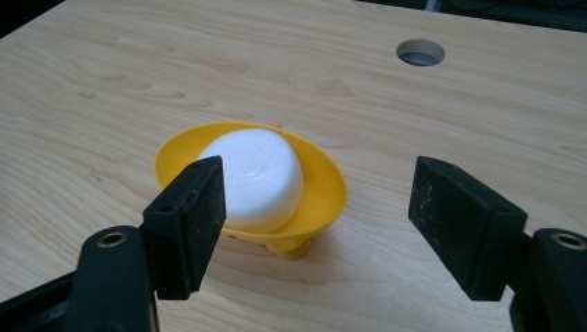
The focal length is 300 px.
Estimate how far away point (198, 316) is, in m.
0.190
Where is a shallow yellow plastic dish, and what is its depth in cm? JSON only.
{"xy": [323, 201], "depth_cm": 18.4}
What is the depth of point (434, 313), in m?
0.179
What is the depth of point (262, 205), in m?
0.163
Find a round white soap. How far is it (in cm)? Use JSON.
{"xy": [263, 179], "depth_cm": 17.0}
